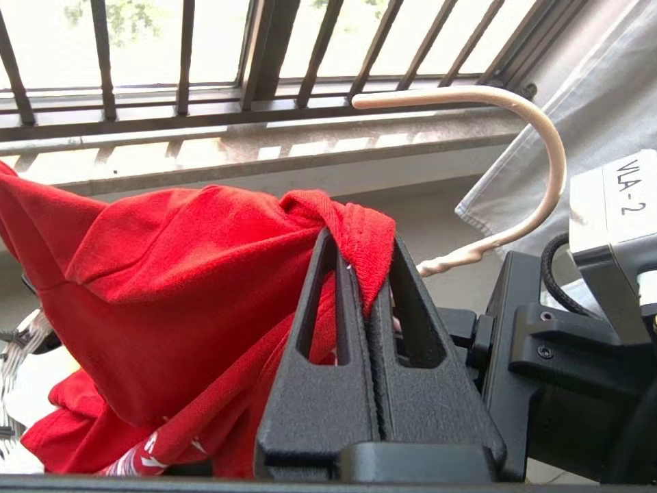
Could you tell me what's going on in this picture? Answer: A black robot gripper is holding a red garment on a hanger in front of a barred window.
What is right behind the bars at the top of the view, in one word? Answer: Window
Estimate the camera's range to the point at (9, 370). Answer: 56.5 centimeters.
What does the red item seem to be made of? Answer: Soft fabric
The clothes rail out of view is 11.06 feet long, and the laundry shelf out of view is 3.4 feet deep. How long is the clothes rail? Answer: The clothes rail is 11.06 feet long.
